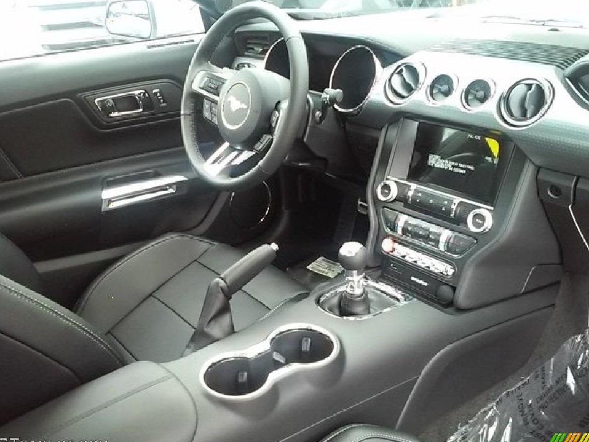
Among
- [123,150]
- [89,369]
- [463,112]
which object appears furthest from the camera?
[123,150]

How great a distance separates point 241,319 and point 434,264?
482mm

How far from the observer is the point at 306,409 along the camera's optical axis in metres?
1.03

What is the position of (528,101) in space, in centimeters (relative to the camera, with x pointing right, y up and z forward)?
(45, 23, 117)

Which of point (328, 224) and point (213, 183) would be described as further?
point (328, 224)

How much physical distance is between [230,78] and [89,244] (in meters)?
0.67

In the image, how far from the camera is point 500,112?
1200mm

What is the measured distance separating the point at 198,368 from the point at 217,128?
0.88m

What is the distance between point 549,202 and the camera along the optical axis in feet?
3.93

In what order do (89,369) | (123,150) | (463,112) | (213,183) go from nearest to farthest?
(89,369) < (463,112) < (213,183) < (123,150)

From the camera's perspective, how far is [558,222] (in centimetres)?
125

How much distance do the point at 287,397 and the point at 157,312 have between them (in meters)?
0.64

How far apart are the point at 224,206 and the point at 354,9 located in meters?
0.78

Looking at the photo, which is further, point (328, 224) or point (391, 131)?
point (328, 224)

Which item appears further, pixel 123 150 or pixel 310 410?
pixel 123 150

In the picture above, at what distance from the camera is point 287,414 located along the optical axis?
39.6 inches

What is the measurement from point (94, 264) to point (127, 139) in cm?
39

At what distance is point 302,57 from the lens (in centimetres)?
133

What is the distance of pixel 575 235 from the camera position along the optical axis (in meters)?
1.26

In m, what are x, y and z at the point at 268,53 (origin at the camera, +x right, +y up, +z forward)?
(-0.07, 0.47, 1.70)

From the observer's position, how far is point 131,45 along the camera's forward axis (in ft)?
6.35

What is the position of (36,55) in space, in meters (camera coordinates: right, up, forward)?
(-0.77, 0.49, 1.80)

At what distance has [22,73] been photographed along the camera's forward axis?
5.54 ft
